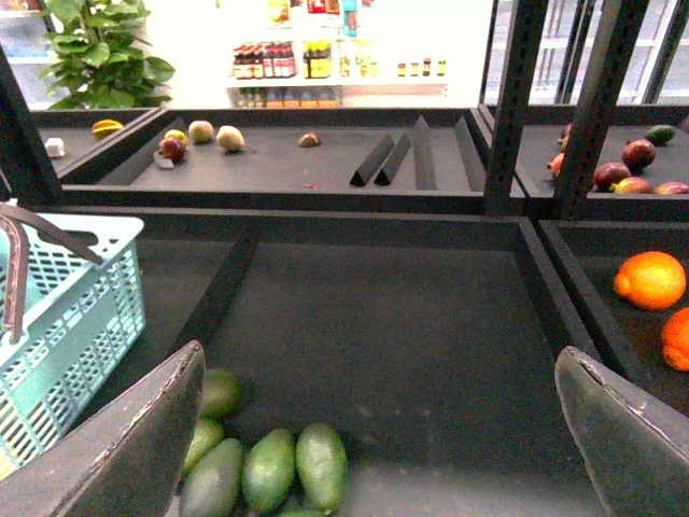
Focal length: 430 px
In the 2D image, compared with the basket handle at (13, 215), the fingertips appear lower.
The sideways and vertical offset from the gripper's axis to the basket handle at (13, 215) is 30.5 centimetres to the left and 8.3 centimetres down.
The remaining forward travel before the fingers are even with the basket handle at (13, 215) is 27.3 centimetres.
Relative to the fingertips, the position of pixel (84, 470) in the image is lower.
